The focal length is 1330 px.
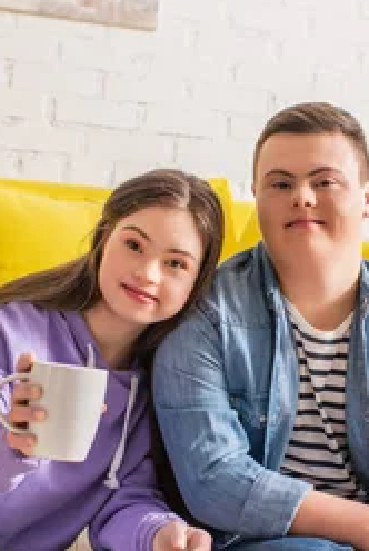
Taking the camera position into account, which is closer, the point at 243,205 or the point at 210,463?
the point at 210,463

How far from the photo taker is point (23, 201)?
2887mm

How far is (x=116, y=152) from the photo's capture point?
143 inches

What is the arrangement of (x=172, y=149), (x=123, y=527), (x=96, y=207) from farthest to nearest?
1. (x=172, y=149)
2. (x=96, y=207)
3. (x=123, y=527)

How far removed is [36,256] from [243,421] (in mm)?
1195

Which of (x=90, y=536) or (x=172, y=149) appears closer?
(x=90, y=536)

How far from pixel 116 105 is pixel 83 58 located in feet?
0.50

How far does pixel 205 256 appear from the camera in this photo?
5.63 feet

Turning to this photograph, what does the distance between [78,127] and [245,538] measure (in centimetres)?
211

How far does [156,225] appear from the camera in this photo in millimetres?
1640

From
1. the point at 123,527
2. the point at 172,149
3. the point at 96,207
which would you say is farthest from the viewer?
the point at 172,149

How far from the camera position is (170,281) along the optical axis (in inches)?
64.3

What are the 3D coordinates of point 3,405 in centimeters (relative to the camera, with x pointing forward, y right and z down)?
(146, -20, 14)

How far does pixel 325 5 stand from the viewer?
3835mm

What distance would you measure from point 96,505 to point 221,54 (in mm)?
2299

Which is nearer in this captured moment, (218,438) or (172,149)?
(218,438)

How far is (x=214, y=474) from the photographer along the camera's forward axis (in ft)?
5.20

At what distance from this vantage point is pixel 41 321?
167cm

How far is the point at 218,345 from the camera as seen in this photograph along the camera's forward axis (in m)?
1.68

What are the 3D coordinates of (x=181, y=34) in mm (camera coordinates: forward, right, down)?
(3693, -8, -666)

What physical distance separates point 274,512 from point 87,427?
38 cm

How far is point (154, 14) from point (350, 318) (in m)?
2.05

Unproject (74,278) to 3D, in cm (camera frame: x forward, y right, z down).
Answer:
(170, -14, 0)
